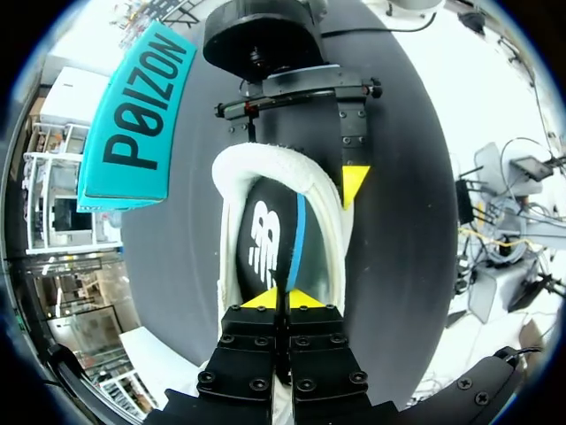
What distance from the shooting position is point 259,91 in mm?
135

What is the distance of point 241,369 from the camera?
5.1 cm

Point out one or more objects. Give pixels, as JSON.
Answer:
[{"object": "black insole", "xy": [263, 242]}]

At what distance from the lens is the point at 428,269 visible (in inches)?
5.41

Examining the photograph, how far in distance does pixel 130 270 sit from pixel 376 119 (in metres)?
0.622

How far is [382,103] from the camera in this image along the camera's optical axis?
151 millimetres

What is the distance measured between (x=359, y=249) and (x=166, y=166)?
320 mm

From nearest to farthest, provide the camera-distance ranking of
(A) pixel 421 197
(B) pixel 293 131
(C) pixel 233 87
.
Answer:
(A) pixel 421 197
(B) pixel 293 131
(C) pixel 233 87

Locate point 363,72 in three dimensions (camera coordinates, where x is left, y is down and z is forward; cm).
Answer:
(-9.4, -17.0, 15.5)

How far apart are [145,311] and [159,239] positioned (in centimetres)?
26.3

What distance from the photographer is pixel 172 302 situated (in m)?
0.286

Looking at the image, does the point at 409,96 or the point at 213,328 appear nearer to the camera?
the point at 409,96

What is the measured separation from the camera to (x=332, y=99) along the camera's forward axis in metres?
0.172

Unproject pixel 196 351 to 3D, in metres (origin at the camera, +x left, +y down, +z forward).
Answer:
(0.171, 0.263, 0.269)

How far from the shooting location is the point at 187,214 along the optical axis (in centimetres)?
25.5

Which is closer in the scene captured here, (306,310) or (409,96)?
(306,310)

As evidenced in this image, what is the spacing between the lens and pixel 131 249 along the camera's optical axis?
1.188 feet

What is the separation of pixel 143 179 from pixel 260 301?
0.897ft
